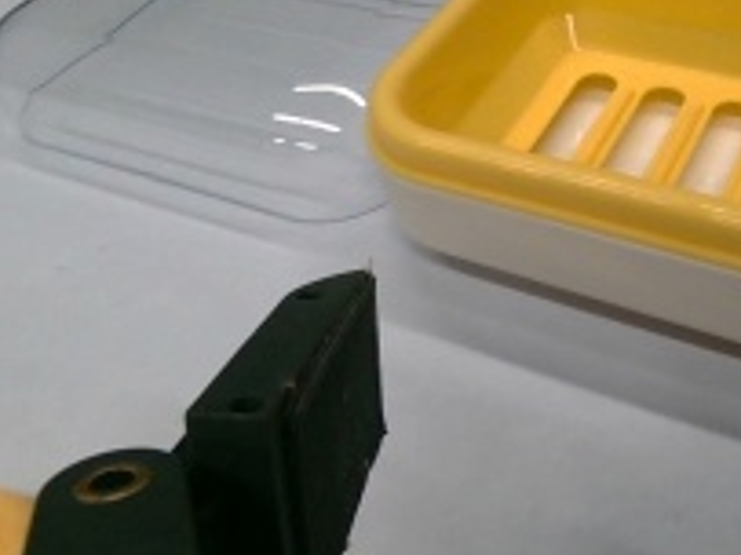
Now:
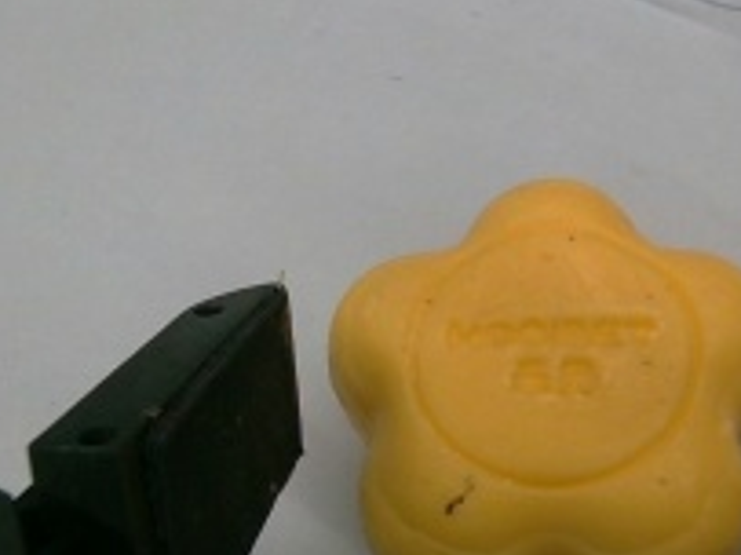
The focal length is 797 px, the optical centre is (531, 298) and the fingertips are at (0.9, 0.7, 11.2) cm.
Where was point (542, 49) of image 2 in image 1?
[114, 298]
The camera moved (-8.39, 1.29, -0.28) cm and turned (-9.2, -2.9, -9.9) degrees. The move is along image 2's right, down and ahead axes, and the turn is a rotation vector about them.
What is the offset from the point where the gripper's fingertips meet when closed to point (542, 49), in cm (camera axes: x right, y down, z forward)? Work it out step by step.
In image 1: (114, 298)
Lens distortion: small
With the camera's turn undone = (114, 298) rotated by (9.2, 2.9, 9.9) degrees = (173, 103)
Parallax in x = 173 - 542 = -369 px
Pixels from centre = 173 - 531 = -358 px
Depth = (focal length * move right - pixels from centre * move ahead) / parallax = (797 * (-8.39) - (-358) * (-0.28)) / (-369) = (-6686.83 - 100.24) / (-369) = -6787.07 / (-369) = 18.4 cm
Right of the camera = (x - centre x) * depth / focal length = (542 - 531) * 18.4 / 797 = 0.3 cm
Down from the camera = (y - centre y) * depth / focal length = (49 - 298) * 18.4 / 797 = -5.7 cm
Offset = (right, down, depth) - fingertips = (0.3, -5.7, 18.4) - (0.9, 0.7, 11.2) = (-0.6, -6.4, 7.2) cm
Would the fingertips close on that exact spot? no
